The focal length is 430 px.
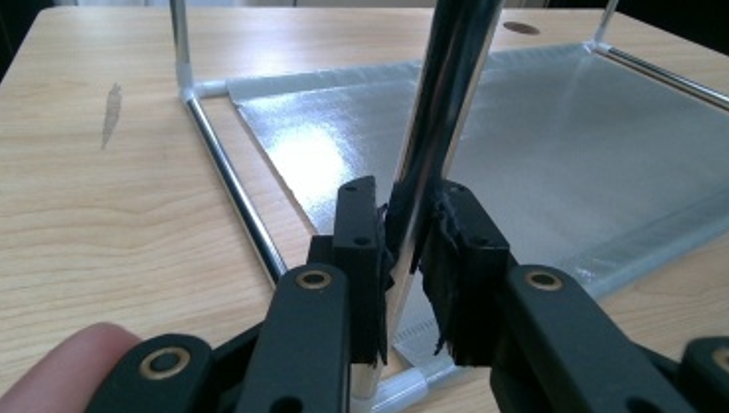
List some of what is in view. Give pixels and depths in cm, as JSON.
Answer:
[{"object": "chrome upright post", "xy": [443, 99], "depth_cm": 8.0}]

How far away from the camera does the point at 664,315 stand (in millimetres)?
208

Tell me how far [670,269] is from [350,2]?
1657 millimetres

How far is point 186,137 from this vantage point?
0.276 metres

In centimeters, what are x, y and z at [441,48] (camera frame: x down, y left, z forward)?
(-2.8, -1.4, 7.6)

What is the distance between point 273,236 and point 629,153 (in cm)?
28.0

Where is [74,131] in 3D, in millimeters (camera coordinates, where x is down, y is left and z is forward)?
(-48, 185, 267)

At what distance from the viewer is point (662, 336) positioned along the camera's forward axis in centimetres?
19.8

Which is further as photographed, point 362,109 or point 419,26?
point 419,26

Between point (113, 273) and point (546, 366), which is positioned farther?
point (113, 273)

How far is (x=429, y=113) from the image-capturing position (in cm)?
8.3

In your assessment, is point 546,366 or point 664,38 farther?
point 664,38

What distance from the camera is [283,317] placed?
64mm

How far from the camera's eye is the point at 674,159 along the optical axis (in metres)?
0.332

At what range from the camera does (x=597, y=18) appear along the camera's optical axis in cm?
65.9

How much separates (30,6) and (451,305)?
154.0 cm

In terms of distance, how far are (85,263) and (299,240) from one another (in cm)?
9.7

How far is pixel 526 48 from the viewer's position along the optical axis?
0.497m
